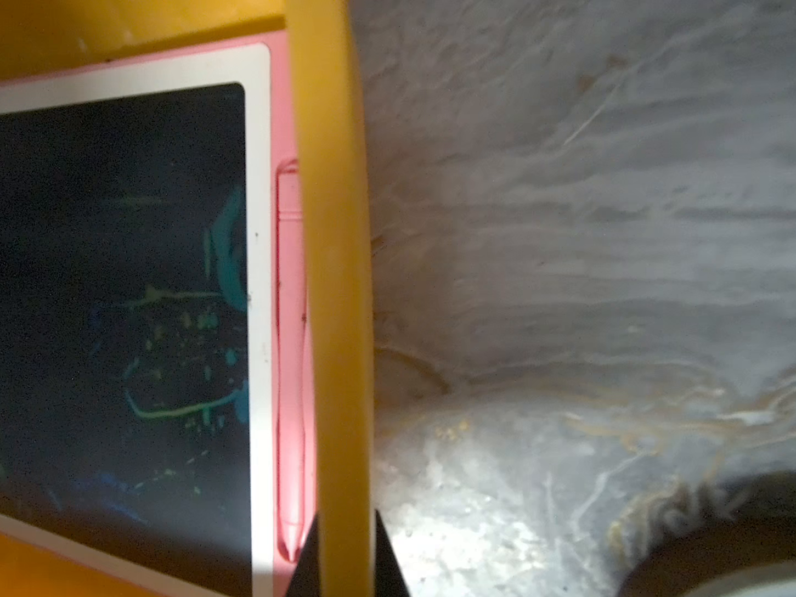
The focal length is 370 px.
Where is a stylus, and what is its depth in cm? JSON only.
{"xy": [289, 215], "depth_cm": 11.4}
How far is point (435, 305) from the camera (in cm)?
11.6
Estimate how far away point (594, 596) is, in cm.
11.3
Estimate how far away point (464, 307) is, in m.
0.114
